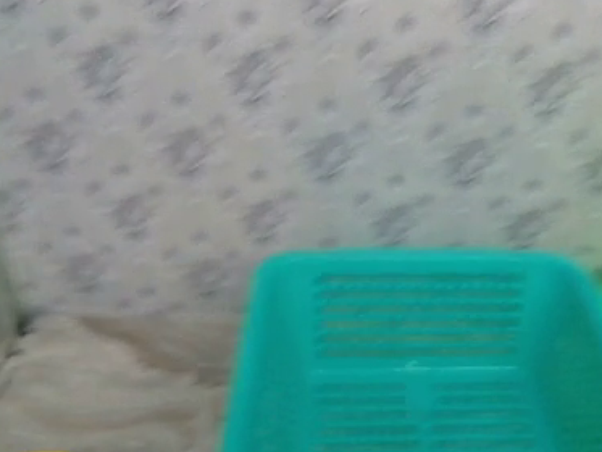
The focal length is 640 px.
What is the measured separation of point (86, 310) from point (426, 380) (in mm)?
342

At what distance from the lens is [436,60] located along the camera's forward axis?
47.7cm

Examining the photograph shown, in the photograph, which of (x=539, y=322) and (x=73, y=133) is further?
(x=73, y=133)

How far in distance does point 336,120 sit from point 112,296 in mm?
287

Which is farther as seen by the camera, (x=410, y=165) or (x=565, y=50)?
(x=410, y=165)

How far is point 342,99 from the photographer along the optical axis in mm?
503

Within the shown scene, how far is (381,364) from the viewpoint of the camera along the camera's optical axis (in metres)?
0.534

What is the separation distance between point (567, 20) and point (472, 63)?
0.247 feet

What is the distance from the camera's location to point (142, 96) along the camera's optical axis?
524 mm

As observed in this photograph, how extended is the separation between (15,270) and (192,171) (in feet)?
0.698

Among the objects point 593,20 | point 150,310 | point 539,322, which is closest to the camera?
point 593,20

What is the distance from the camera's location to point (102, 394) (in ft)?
1.767

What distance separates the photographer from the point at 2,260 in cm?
62.2

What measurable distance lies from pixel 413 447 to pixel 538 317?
148 millimetres

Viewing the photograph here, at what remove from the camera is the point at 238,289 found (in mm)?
615

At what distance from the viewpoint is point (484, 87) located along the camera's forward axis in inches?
19.00

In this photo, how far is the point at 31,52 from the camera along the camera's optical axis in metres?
0.517

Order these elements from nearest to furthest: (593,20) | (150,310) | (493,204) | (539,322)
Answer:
(593,20), (539,322), (493,204), (150,310)

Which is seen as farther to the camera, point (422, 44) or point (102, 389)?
point (102, 389)

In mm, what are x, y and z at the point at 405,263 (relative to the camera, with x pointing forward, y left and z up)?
(504, -85, -31)

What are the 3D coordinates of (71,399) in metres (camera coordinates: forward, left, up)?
(0.537, 0.185, -0.142)

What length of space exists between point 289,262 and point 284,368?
0.272 feet

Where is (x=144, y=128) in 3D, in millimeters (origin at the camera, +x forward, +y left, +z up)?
(538, 125, 79)
